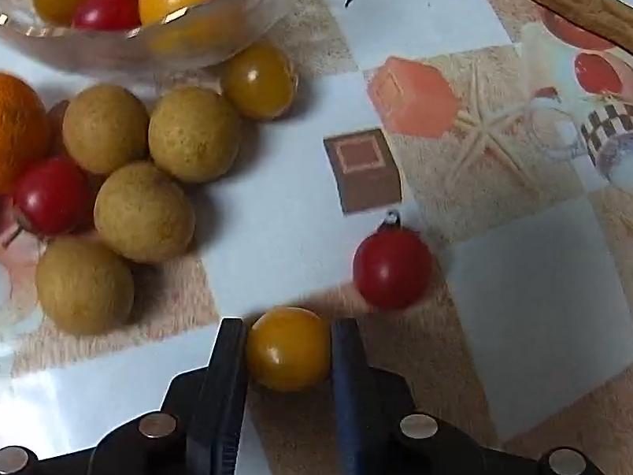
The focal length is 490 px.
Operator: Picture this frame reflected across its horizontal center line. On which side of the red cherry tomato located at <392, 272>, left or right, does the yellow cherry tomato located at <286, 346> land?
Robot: Left
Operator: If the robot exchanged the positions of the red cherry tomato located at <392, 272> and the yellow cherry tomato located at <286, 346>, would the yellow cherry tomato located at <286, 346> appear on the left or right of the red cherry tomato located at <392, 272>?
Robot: Right
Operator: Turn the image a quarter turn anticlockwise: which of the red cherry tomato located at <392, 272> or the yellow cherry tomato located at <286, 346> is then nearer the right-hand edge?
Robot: The yellow cherry tomato
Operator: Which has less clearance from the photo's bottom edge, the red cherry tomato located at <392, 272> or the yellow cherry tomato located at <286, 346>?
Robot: The yellow cherry tomato
